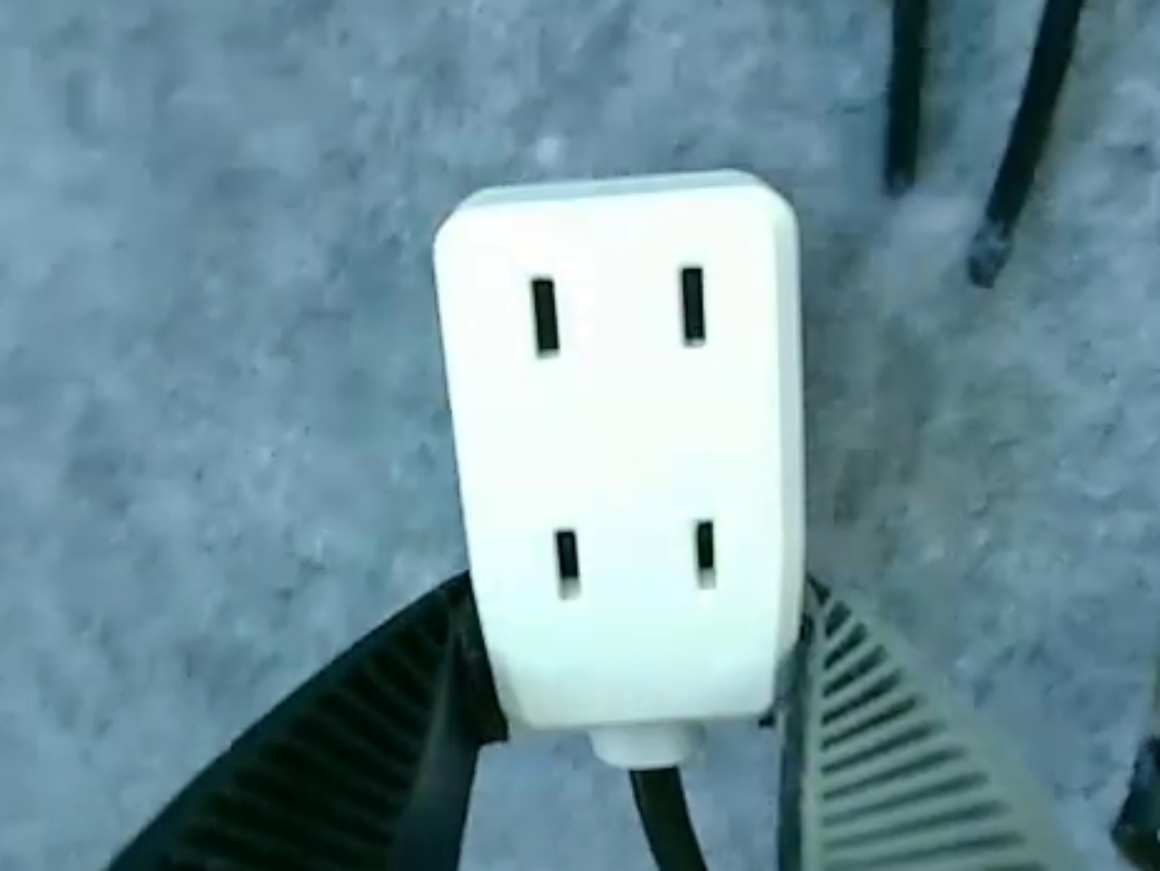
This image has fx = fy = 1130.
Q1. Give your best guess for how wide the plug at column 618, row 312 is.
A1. 3.3 cm

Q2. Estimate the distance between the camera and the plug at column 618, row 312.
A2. 10.3 cm or so.

